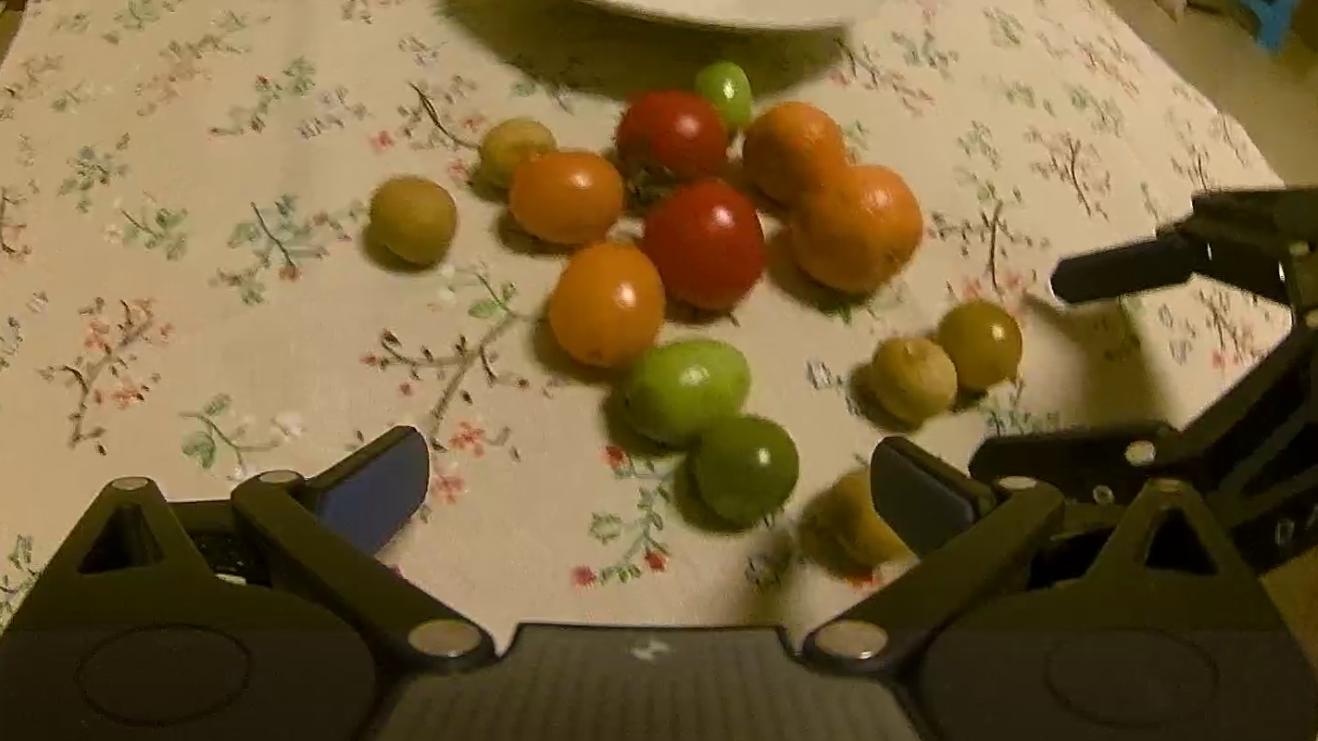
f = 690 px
<question>Which item is bigger in physical size, the orange near (858, 228) or the green tomato near (745, 462)?</question>
<answer>the orange</answer>
<question>Moving the small tan round fruit near (416, 219) toward the green tomato near (745, 462): up or down, as seen in the picture?</question>
<answer>down</answer>
<question>Horizontally in the image, is the green tomato near (745, 462) on the left or the right of the small tan round fruit near (416, 219)?</question>
<answer>right</answer>
<question>Moving the orange near (858, 228) horizontally to reach the small tan round fruit near (416, 219): right or left?</question>
<answer>left</answer>
<question>To get to the green tomato near (745, 462), does the orange near (858, 228) need to travel up or down in the frame?</question>
<answer>down</answer>
